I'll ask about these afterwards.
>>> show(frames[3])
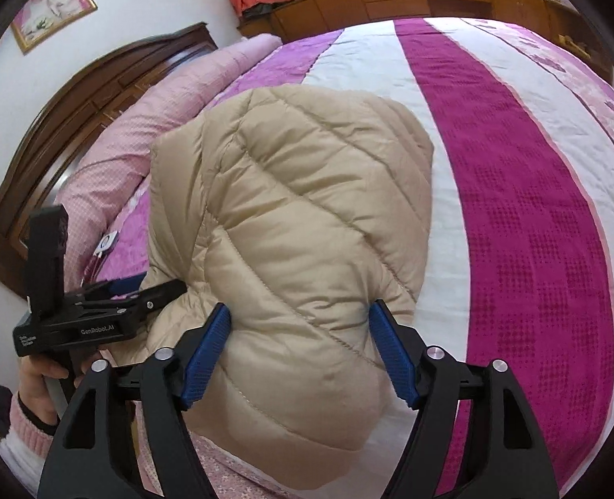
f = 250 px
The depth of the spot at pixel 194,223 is 5.5in.
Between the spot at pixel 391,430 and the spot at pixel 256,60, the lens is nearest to the spot at pixel 391,430.
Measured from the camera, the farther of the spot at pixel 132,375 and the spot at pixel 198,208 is the spot at pixel 198,208.
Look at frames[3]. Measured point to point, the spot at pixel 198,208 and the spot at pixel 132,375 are 4.1in apart.
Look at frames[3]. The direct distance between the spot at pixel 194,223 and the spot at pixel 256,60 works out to 53.3in.
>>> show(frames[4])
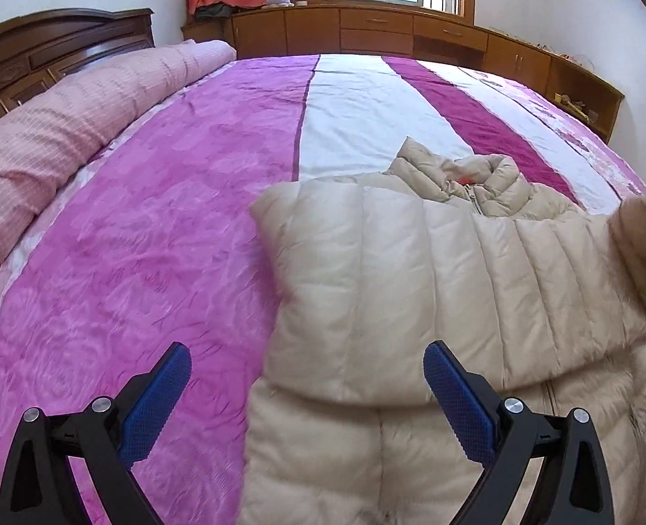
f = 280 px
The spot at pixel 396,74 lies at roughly 30.9in from the camera.
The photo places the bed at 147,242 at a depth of 10.9in.
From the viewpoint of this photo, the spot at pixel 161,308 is 8.7in away.
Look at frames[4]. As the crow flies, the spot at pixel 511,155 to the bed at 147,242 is 22.9in.
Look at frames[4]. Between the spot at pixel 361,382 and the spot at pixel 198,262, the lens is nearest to the spot at pixel 361,382.
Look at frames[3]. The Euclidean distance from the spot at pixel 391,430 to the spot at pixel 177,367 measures 5.7in.
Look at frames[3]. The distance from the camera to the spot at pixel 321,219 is 4.6in.
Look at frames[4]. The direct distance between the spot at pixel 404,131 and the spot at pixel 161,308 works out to 17.5in.
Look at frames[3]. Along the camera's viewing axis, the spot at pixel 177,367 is 2.7in out.
